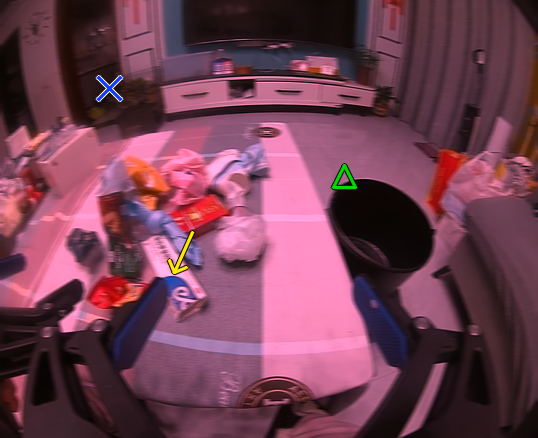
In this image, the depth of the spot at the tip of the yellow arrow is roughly 25.9 centimetres.
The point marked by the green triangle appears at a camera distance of 120.3 centimetres.
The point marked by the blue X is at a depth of 237.0 centimetres.
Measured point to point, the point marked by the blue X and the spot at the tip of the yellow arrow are 389.7 centimetres apart.
